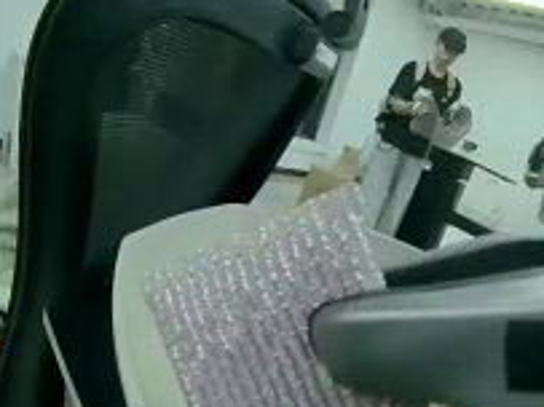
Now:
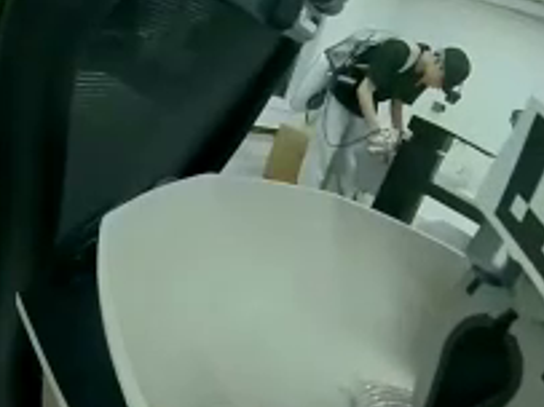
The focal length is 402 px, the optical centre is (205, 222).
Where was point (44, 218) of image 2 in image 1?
[72, 237]
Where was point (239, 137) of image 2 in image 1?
[265, 173]
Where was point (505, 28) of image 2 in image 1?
[533, 62]
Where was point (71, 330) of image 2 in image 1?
[94, 345]
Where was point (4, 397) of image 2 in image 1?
out of view
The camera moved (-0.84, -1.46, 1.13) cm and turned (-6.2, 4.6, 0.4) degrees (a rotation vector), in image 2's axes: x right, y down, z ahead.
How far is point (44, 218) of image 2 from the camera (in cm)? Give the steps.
Same point in image 1: (72, 237)
Lens distortion: too large to triangulate
Estimated depth: about 24.6 cm
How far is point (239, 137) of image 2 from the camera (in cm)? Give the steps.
Same point in image 1: (265, 173)
Lens distortion: small
Corrected for the turn = (265, 173) rotated by (6.2, -4.6, -0.4) degrees = (233, 128)
Disparity in y = 128 - 137 = -9 px, too small to triangulate
Estimated depth: about 61.6 cm
